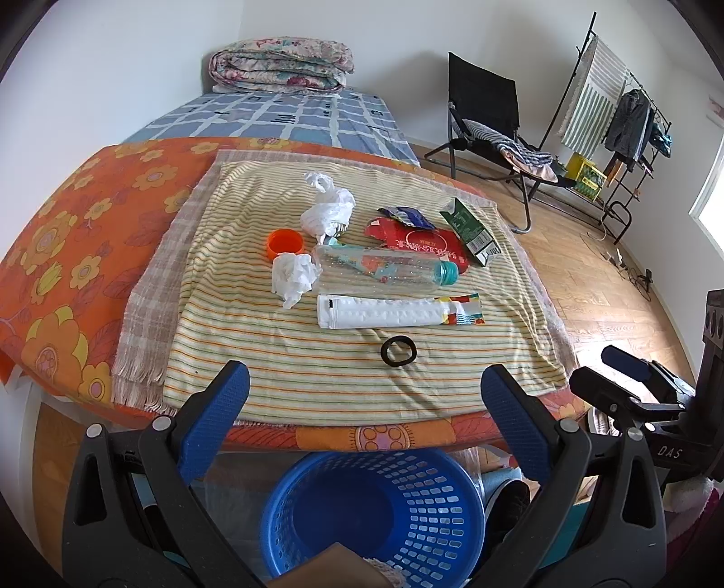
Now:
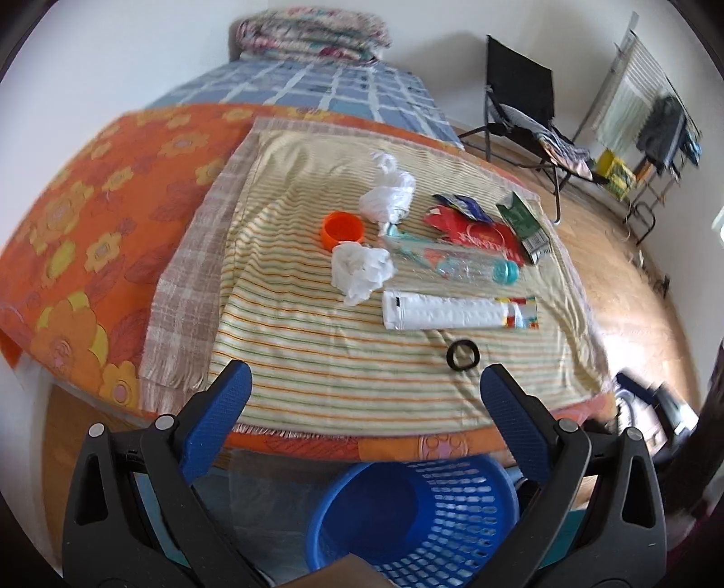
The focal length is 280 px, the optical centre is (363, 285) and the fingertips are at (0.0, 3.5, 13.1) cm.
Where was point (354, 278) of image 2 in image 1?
[288, 284]
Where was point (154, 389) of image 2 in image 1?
[123, 384]
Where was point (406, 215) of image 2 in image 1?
[345, 228]
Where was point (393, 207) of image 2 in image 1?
[329, 221]
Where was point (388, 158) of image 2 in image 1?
[322, 177]
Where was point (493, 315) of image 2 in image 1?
[432, 313]
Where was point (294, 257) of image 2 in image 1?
[243, 271]
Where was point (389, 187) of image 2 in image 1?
[326, 203]
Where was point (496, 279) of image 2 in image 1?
[435, 280]
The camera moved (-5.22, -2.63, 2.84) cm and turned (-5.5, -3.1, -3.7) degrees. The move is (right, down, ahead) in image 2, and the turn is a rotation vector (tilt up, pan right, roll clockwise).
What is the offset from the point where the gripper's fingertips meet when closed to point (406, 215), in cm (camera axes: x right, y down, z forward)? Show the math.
Same point in image 1: (345, 228)
Lens distortion: small
Corrected for the turn = (345, 228) rotated by (5.5, 3.1, 3.7) degrees = (365, 199)
Disparity in x = 365 - 406 = -41 px
Pixels from centre = 365 - 363 = 2 px
Depth = (focal length * move right - pixels from centre * move ahead) / disparity = (280 * (-5.22) - 2 * 2.84) / (-41) = (-1461.6 - 5.68) / (-41) = -1467.28 / (-41) = 35.8 cm
Right of the camera ~ 5.7 cm
Down from the camera ~ -9.3 cm
Offset = (right, down, depth) - fingertips = (5.7, -9.3, 35.8) - (0.0, 3.5, 13.1) = (5.7, -12.8, 22.7) cm
If I closed now, would that point be between the fingertips? no
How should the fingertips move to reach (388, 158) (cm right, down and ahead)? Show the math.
Same point in image 1: (322, 177)
Lens distortion: too large to triangulate
Depth by eye ~ 28.1 cm
Right of the camera ~ 2.8 cm
Down from the camera ~ -13.9 cm
Offset = (right, down, depth) - fingertips = (2.8, -13.9, 28.1) - (0.0, 3.5, 13.1) = (2.8, -17.4, 15.0) cm
If I closed now, would that point be between the fingertips? no
